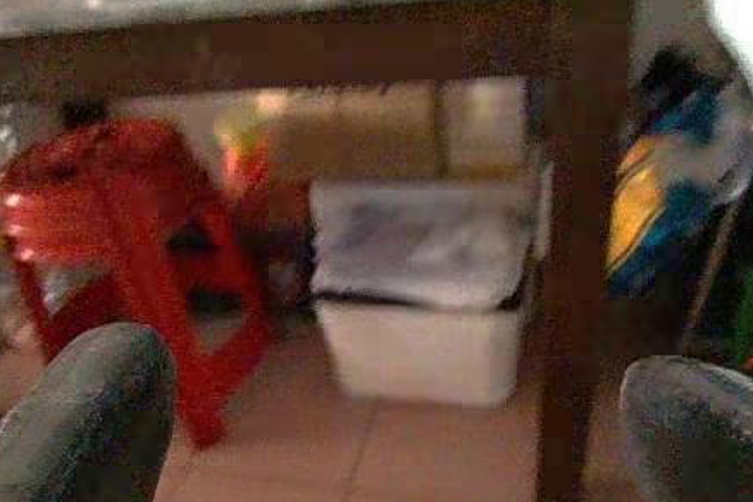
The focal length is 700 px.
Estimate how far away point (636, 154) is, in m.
0.901
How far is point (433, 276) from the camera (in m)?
1.008
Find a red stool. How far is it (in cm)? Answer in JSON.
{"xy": [93, 197], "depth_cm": 92.9}
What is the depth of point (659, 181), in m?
0.869
